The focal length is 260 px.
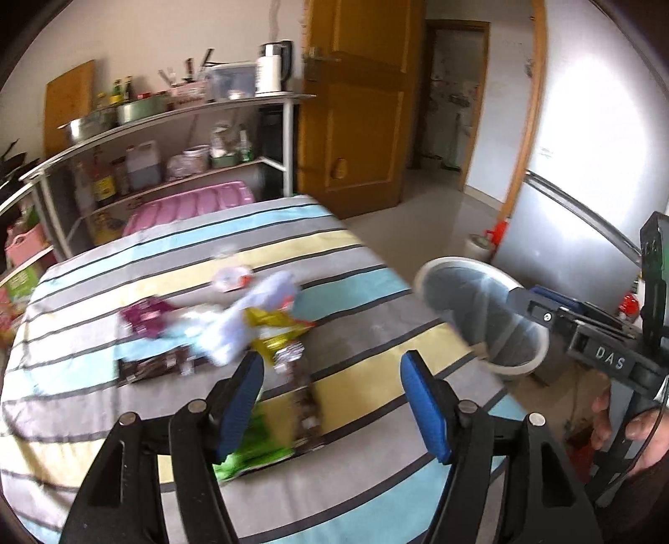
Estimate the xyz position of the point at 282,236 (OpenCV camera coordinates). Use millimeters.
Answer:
(-68, -74, 361)

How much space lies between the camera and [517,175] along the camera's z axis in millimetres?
934

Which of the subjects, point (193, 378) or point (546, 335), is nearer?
point (193, 378)

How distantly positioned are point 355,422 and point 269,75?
1038mm

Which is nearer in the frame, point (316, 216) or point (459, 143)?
point (316, 216)

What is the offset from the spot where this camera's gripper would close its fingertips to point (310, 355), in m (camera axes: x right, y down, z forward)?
(-0.017, 0.023, 0.085)

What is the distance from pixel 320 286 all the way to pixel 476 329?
359mm

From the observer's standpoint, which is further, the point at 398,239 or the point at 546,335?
the point at 398,239

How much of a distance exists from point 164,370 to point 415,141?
3.106 m

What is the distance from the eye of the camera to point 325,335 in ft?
0.767

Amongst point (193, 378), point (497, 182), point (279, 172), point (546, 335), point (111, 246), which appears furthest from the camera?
point (497, 182)

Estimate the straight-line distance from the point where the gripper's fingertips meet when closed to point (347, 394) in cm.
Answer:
7.8

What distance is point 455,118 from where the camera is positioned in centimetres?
274.5

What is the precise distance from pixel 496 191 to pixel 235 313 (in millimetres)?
2653

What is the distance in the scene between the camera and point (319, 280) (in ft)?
0.953

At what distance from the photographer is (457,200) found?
207.0 centimetres

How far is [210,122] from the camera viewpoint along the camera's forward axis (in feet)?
3.312

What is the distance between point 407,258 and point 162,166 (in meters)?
1.299

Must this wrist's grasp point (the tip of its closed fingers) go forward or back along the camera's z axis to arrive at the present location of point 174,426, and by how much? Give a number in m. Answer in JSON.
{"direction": "back", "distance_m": 0.073}

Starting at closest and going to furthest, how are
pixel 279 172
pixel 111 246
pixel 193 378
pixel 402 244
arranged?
pixel 193 378 → pixel 111 246 → pixel 279 172 → pixel 402 244

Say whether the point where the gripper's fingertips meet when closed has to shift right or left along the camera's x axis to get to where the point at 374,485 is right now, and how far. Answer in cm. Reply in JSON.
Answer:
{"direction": "right", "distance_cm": 2.9}

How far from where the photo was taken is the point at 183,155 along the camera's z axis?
3.057 ft

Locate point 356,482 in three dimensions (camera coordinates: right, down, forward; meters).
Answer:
(0.017, 0.131, 0.136)

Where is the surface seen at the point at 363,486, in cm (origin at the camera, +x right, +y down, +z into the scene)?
(2.2, 13.3, 13.4)

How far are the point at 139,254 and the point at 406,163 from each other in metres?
1.649

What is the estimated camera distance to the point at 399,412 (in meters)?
0.178

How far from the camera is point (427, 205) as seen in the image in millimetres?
1837
